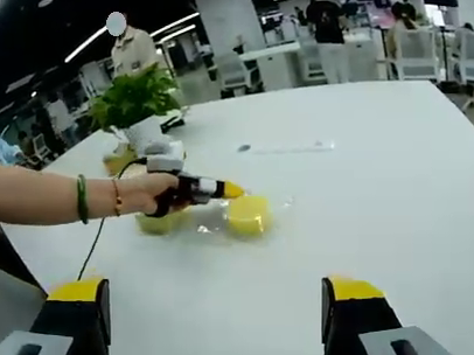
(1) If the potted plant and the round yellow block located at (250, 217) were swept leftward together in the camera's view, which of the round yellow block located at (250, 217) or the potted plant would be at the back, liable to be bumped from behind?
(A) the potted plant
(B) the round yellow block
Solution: (B) the round yellow block
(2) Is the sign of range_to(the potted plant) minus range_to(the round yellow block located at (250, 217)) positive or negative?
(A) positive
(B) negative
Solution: (A) positive
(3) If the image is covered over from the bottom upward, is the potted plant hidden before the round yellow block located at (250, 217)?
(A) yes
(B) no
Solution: (B) no
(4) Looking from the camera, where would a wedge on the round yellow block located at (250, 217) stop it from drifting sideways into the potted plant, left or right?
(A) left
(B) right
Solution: (A) left
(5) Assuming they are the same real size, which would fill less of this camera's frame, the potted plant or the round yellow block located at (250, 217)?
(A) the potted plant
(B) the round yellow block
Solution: (A) the potted plant
